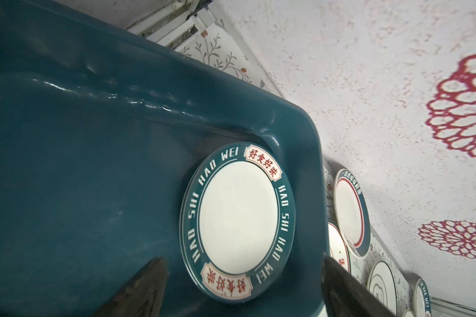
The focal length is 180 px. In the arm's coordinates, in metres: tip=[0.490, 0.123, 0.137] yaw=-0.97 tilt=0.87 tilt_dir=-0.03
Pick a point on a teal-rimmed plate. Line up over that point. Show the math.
Teal-rimmed plate: at (240, 215)
Spot straight below the gripper: (179, 237)
Error right in the picture ≈ 0.082 m
Error up in the picture ≈ 0.015 m
Picture right, in the arm's axes = (cos(yaw), sin(yaw)) = (cos(-0.97), sin(-0.97)) = (0.565, -0.825)
Picture up, in the arm's axes = (-sin(yaw), cos(yaw)) = (0.825, 0.565)
Move = error right · picture right + error up · picture up = 0.082 · (0.565, -0.825) + 0.015 · (0.825, 0.565) = (0.059, -0.059) m
New position = tip + move = (0.490, 0.123) + (0.059, -0.059) = (0.549, 0.064) m
Distance to move = √(0.059² + (-0.059)²) = 0.083 m
Lined up already (within 0.02 m)? 0.083 ≥ 0.02, so no
